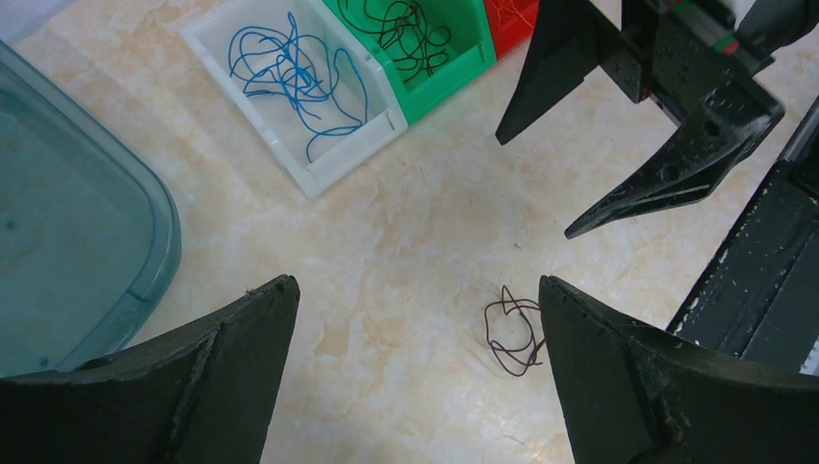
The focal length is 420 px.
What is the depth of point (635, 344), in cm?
8.5
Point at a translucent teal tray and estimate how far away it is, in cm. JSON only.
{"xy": [89, 219], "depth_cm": 39.6}
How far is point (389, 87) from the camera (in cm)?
38.1
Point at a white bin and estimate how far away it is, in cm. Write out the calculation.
Position in the image: (339, 154)
Edge pixels: (246, 117), (351, 34)
Size in pixels = √((351 - 246)² + (117 - 34)²) = 134 px
Physical size ≈ 11.9 cm
Distance from the camera = focal length · physical size / size in pixels = 420 · 11.9 / 134 = 37.3 cm
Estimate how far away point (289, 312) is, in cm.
14.2
